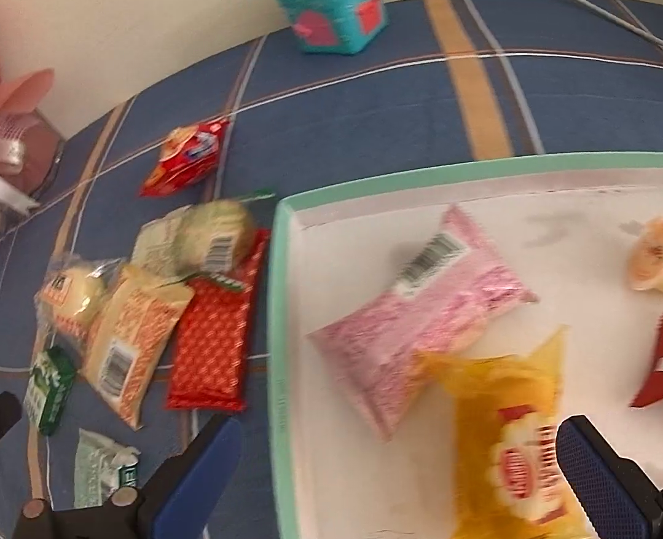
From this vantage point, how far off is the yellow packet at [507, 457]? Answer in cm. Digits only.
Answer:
11.2
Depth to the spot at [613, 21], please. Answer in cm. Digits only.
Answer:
25.6
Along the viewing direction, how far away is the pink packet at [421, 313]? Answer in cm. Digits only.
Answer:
15.4
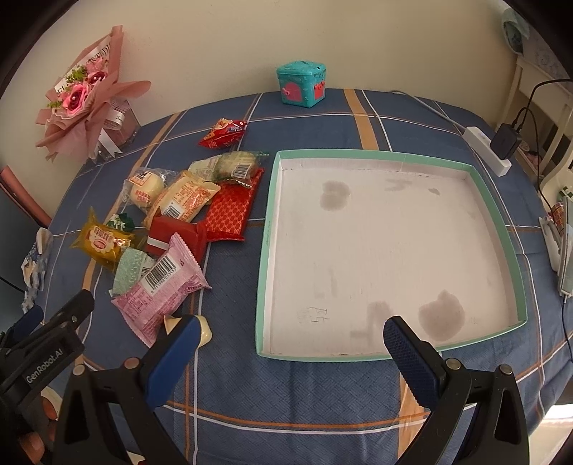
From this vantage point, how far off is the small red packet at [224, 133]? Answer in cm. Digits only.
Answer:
27.6
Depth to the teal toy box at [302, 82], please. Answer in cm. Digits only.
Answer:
31.2
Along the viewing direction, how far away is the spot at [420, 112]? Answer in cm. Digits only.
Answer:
33.7
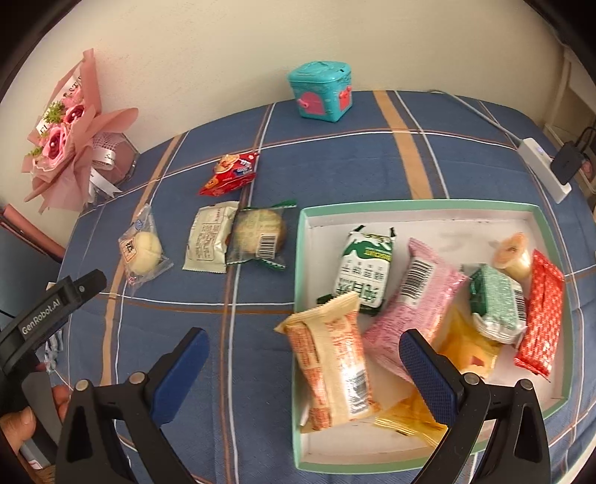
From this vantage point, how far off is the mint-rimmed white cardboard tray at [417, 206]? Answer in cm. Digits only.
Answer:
19.5
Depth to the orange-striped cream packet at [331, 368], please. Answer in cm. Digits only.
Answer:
13.5
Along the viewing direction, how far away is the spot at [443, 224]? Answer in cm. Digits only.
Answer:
20.4
